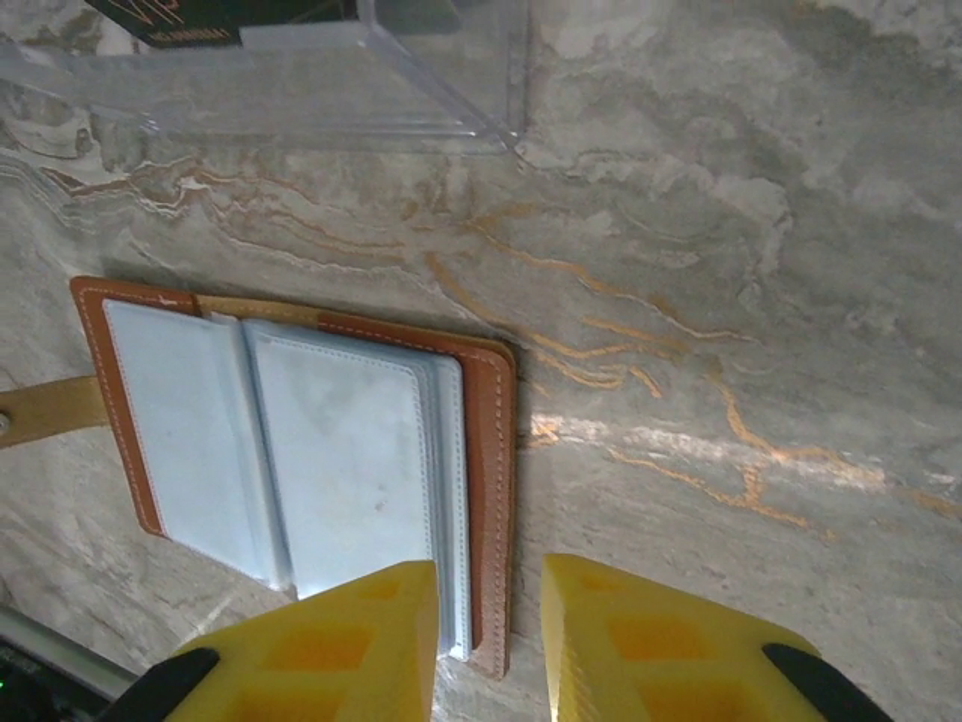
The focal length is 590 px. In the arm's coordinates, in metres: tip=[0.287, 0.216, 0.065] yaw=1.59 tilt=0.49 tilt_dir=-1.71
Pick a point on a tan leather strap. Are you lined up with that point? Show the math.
Tan leather strap: at (57, 406)
Spot straight below the gripper: (591, 442)
Offset right in the image: about -0.192 m
Offset up in the image: about -0.021 m (measured in the arm's xy plane; from this camera angle, the point appears above the landing spot)
Image right, in the arm's axes = (cos(yaw), sin(yaw)) = (cos(1.59), sin(1.59)) = (-0.019, 1.000)
Image up, in the arm's axes = (-sin(yaw), cos(yaw)) = (-1.000, -0.019)
Move = offset right * image right + offset up * image up = -0.192 * (-0.019, 1.000) + (-0.021) * (-1.000, -0.019) = (0.025, -0.192) m
Goal = tip + move = (0.287, 0.216) + (0.025, -0.192) = (0.312, 0.024) m
Length of the move = sqrt(0.025^2 + (-0.192)^2) = 0.194 m
Lined up (within 0.02 m)? 0.194 >= 0.02, so no
